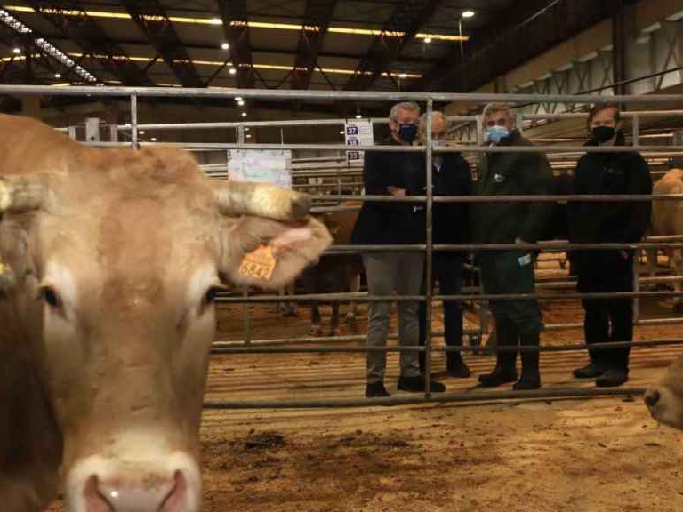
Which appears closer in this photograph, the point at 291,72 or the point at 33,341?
the point at 33,341

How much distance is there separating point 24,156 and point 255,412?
3.05 meters

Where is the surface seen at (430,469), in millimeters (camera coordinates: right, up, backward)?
(487, -1165, -3694)

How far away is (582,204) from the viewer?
202 inches

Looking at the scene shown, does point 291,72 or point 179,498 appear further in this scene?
point 291,72

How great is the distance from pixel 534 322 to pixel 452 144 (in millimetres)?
1516

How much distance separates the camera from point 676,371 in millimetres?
3175

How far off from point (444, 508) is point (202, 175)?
7.03ft

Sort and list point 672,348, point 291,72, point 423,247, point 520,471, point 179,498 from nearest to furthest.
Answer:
point 179,498, point 520,471, point 423,247, point 672,348, point 291,72

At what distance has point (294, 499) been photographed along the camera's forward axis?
3360 millimetres

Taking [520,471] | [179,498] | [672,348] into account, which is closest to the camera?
[179,498]

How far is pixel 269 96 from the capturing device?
4.42 meters

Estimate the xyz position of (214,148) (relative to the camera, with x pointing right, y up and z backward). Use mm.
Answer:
(-852, 726, -4540)

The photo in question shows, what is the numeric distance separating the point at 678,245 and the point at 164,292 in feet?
15.1

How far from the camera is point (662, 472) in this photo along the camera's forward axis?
3.68 meters

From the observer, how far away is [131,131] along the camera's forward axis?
14.4 feet

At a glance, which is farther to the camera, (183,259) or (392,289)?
(392,289)

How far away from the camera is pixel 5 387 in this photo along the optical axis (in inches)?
80.7

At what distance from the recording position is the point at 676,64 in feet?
39.9

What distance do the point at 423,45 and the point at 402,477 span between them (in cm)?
1573

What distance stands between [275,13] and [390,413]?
12.2 metres

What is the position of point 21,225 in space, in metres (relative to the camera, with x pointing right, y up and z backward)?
(-0.86, 0.08, -1.81)

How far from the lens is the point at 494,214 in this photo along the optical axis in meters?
4.96
